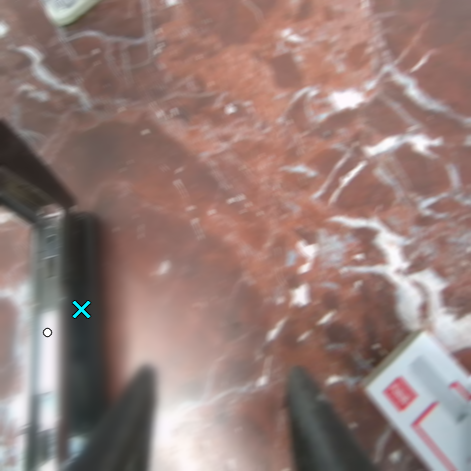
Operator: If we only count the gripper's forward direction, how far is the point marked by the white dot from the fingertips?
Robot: ~49 mm
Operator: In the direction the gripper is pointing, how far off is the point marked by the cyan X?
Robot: ~67 mm
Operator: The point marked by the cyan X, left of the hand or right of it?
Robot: left
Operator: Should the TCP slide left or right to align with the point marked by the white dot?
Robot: left
